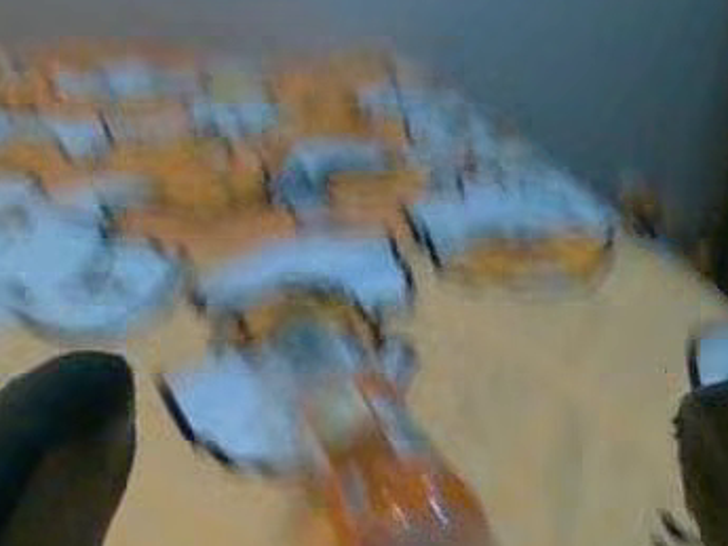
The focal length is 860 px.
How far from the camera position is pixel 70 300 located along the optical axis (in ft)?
1.702

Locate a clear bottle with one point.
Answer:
(382, 498)

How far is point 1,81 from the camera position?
1.136m

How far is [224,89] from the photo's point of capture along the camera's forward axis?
116.3cm

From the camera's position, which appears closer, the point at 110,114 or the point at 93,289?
the point at 93,289

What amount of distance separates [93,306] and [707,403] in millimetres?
461

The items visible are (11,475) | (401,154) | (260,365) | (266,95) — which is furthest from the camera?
(266,95)

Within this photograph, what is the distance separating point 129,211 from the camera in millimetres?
673

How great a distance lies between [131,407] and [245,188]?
2.136 ft

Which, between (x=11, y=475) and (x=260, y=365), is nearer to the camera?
(x=11, y=475)

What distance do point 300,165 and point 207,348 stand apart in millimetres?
358

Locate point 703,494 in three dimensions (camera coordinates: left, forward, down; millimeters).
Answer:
(-39, 99, 26)

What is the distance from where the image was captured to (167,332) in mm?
487

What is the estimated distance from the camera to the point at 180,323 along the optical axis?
498mm

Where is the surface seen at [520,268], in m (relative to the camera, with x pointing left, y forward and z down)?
(-0.105, 0.592, -0.002)

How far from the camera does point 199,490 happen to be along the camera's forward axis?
0.363 meters

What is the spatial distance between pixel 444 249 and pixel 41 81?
29.60 inches

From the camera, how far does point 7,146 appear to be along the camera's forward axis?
86.5cm
